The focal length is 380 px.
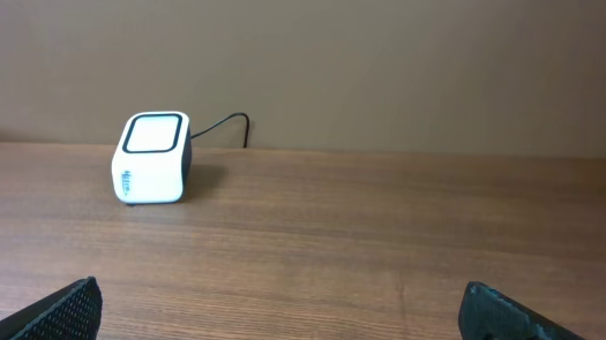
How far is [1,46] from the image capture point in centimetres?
58.7

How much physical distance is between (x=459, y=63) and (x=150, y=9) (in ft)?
1.539

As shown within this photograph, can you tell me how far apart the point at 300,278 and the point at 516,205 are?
0.303m

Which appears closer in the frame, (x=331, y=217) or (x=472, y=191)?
(x=331, y=217)

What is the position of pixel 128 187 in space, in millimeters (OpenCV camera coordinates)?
(-223, 22, 465)

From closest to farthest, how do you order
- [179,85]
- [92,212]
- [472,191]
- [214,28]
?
[92,212] → [472,191] → [214,28] → [179,85]

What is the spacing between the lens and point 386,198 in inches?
19.53

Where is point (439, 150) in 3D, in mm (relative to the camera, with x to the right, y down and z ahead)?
(221, -32, 625)

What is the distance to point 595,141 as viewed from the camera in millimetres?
602

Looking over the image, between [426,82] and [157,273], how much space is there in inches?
17.98

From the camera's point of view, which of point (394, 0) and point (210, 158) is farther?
point (210, 158)

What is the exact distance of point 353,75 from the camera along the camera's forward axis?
575mm

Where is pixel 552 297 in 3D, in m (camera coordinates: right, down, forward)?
(0.222, 0.114, 0.348)

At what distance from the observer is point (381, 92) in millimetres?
586

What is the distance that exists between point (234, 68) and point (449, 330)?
17.92 inches

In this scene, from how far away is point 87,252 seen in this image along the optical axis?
388mm

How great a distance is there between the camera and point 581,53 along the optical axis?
0.543 meters

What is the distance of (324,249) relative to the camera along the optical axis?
40.4 cm

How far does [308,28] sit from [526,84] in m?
0.333

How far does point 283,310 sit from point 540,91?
0.503 meters

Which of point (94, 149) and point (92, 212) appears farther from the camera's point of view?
point (94, 149)

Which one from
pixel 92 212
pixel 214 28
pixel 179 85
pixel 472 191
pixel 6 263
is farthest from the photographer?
pixel 179 85

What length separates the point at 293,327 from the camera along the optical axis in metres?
0.312
